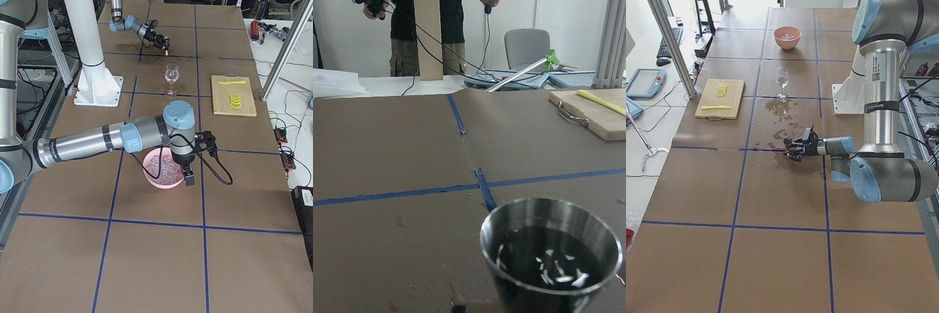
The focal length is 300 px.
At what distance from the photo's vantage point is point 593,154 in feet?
1.379

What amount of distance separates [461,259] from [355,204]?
139 millimetres

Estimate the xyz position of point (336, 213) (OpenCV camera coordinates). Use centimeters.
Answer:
(-13.3, 5.7, 31.2)

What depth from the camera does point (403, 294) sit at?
22.4 cm

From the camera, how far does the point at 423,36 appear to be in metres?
1.198

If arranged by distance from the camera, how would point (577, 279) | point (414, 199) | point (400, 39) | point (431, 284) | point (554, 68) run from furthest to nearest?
point (400, 39) > point (554, 68) > point (414, 199) > point (431, 284) > point (577, 279)

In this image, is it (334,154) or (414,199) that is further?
(334,154)

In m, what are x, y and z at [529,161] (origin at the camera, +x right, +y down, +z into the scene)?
(0.080, 0.007, 0.404)

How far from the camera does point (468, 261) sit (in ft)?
0.822

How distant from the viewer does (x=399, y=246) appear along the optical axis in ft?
0.879

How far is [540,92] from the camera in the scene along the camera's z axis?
2.352 feet

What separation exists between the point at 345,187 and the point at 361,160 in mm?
67

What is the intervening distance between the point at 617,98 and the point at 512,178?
37.8 cm

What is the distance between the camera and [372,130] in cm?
51.0

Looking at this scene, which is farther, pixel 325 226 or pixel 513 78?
pixel 513 78

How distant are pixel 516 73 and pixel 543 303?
1.032 metres

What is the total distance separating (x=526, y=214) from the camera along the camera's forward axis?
0.641 ft

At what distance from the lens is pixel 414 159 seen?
0.413 metres

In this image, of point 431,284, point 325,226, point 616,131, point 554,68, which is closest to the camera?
point 431,284

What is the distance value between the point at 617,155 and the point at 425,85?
91.3 cm

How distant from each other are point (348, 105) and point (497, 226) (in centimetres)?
52.9

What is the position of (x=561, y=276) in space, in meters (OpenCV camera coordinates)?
(0.057, 0.074, 0.183)
